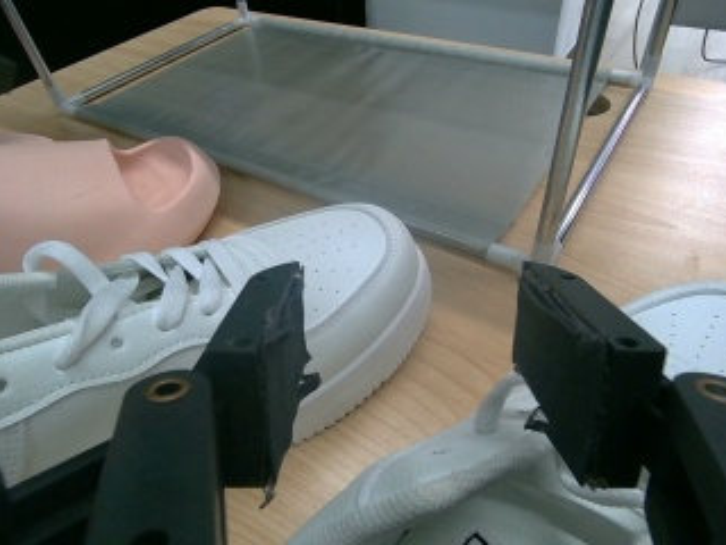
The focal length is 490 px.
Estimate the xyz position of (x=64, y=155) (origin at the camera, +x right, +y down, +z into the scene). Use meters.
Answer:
(-0.174, -0.068, 0.288)

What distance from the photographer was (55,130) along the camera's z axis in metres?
0.464

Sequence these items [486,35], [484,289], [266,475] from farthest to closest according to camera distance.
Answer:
1. [486,35]
2. [484,289]
3. [266,475]

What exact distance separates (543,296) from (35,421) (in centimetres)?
14.0

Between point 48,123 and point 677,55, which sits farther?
point 677,55

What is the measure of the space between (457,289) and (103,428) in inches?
7.26

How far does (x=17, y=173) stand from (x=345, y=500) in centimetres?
26.5

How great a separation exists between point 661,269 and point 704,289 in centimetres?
9.2

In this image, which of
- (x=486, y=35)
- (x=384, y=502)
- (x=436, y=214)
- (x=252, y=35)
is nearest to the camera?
(x=384, y=502)

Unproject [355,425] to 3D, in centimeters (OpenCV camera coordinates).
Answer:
(-0.4, 6.9, 22.3)

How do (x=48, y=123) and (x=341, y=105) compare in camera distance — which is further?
(x=48, y=123)

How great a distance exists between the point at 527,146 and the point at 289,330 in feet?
1.066

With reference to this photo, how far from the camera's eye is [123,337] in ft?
0.515

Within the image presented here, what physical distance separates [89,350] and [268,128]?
1.016 feet

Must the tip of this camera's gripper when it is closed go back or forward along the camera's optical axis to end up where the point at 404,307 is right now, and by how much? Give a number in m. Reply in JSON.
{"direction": "forward", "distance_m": 0.113}

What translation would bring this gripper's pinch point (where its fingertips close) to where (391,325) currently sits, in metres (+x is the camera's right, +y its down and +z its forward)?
(0.003, 0.017, 0.109)

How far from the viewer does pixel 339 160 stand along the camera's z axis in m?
0.376

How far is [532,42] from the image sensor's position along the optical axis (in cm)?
165.3

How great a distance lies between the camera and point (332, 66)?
0.497m

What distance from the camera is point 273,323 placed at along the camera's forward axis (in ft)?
0.261

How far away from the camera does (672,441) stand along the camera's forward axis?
6.5 centimetres

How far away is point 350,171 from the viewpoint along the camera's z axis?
0.364 m

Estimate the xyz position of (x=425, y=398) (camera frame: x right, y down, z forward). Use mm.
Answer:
(29, 59, 230)

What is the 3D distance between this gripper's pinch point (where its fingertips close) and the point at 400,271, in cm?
11.0

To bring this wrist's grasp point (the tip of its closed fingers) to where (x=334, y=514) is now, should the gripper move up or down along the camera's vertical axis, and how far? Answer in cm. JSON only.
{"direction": "down", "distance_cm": 4.5}

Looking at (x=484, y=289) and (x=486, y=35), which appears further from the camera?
(x=486, y=35)

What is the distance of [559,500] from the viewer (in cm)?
12.6
